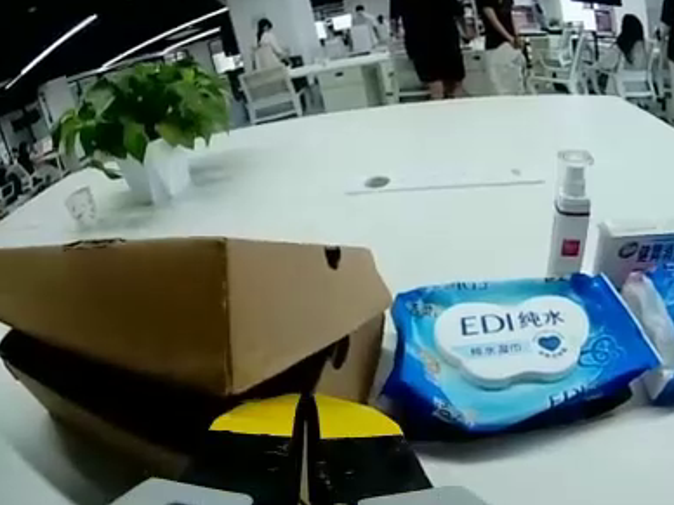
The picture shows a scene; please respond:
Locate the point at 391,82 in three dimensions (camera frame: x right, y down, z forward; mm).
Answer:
(511, -1499, 2993)

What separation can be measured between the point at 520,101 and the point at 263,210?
75.9cm

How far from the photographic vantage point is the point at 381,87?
315.8cm

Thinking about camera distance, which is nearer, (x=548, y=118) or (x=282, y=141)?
(x=548, y=118)

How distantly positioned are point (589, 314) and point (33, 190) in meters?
5.528

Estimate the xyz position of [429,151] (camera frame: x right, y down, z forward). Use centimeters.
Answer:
(16.7, -17.6, 62.1)

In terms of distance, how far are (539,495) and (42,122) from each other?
6.855m

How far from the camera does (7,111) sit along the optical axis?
3763 millimetres

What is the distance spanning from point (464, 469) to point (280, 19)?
18.786 feet

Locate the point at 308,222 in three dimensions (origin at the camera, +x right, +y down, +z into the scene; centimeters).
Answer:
(-3.7, -3.8, 48.0)

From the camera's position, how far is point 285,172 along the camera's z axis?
0.681 metres

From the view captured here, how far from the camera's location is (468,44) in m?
2.497

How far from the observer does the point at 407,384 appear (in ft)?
0.627

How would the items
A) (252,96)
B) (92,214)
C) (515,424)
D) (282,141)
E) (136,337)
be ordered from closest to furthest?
(136,337)
(515,424)
(92,214)
(282,141)
(252,96)

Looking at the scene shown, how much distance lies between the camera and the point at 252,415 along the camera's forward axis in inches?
3.53

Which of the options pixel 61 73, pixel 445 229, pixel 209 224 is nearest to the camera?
pixel 445 229

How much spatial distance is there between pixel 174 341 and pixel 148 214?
2.161 feet

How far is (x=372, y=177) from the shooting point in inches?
22.33

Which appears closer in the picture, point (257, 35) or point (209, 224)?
point (209, 224)

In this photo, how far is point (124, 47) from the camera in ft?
14.612

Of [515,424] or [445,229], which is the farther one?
[445,229]

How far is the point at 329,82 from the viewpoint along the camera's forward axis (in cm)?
296.5

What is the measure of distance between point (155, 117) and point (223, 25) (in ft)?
18.088
